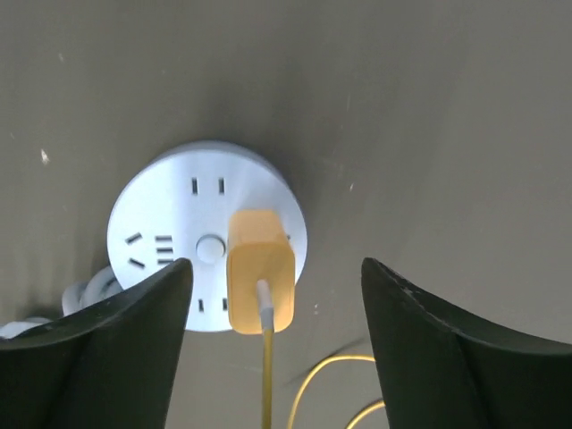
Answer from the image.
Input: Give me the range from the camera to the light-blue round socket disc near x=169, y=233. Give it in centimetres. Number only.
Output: 17.4
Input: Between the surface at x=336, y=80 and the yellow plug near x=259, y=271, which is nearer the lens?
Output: yellow plug near x=259, y=271
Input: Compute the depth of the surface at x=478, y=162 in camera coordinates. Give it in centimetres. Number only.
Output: 20.9
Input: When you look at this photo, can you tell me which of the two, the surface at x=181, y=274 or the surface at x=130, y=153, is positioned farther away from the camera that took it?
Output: surface at x=130, y=153
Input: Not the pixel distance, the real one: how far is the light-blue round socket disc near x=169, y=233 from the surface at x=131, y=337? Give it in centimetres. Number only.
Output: 9.2
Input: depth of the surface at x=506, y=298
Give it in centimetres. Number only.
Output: 25.0
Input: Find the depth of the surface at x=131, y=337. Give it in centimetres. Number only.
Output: 8.7
